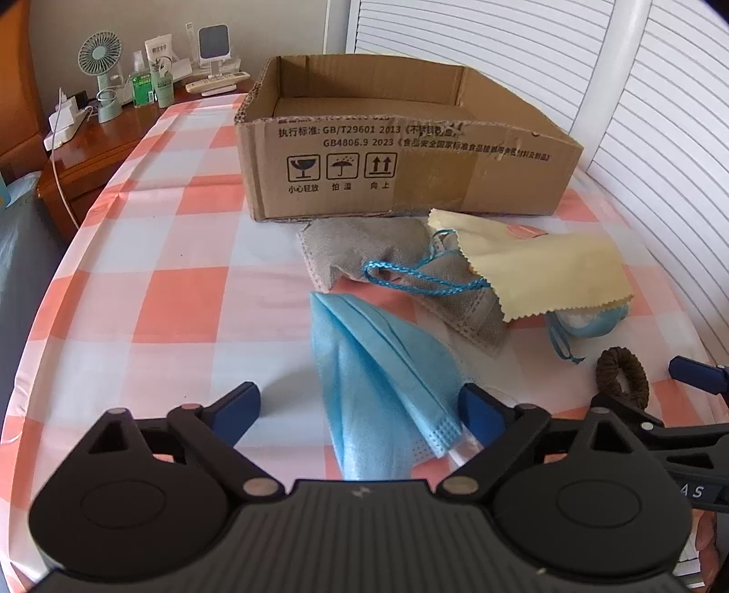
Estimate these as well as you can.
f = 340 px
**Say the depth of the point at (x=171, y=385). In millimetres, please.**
149 mm

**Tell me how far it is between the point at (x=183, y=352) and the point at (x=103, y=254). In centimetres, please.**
11.8 cm

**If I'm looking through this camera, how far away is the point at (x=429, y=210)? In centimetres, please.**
23.6 cm

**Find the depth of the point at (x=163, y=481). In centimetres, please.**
5.2 cm

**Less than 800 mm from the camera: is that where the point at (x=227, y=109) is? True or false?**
true

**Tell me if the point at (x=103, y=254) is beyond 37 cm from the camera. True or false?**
false

